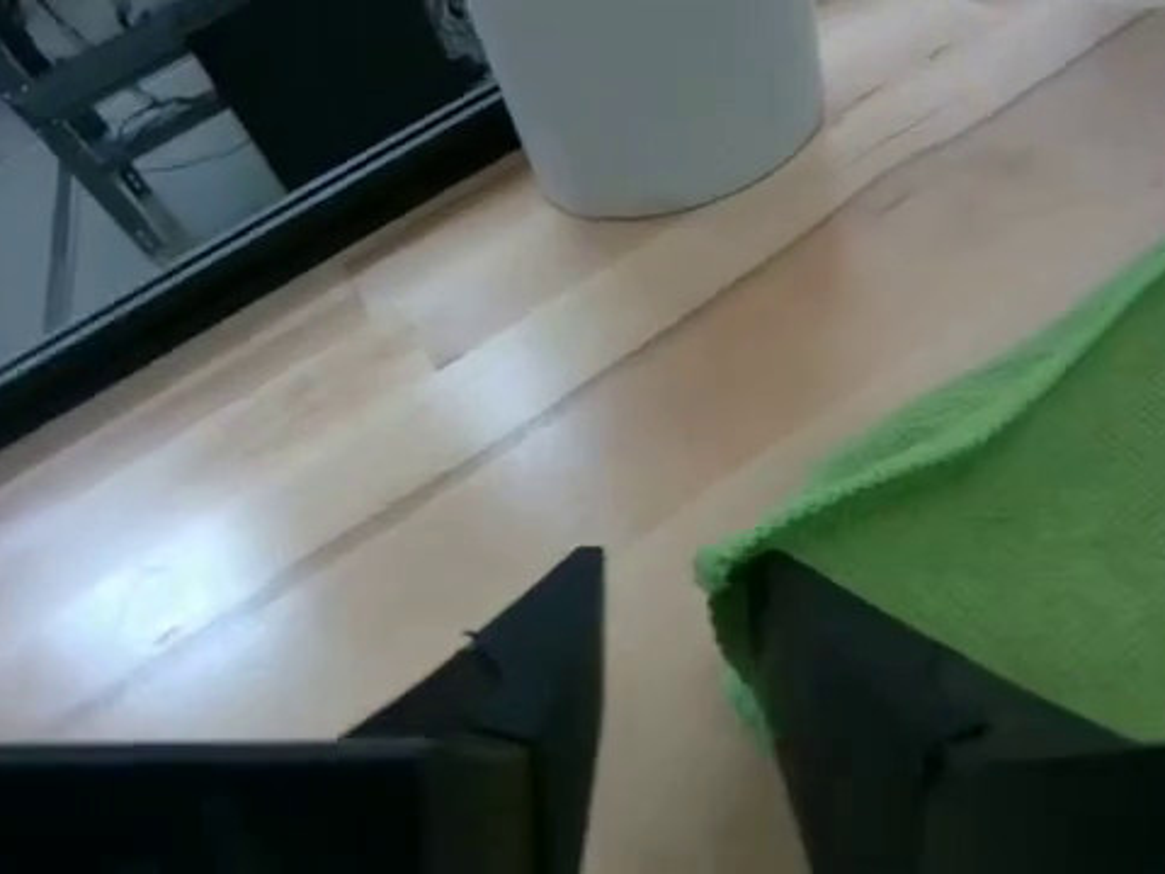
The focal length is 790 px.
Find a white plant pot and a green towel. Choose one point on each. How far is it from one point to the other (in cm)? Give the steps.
White plant pot: at (661, 88), depth ≈ 21.1 cm
Green towel: at (1098, 513), depth ≈ 12.9 cm
Difference across the image ≈ 12.6 cm
Depth difference = 21.1 − 12.9 = 8.2 cm
Distance = √(difference across the image² + depth difference²) = √(12.6² + 8.2²) = 15.0 cm
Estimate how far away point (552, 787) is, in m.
0.07
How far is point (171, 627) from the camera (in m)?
0.19
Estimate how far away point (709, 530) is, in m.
0.16
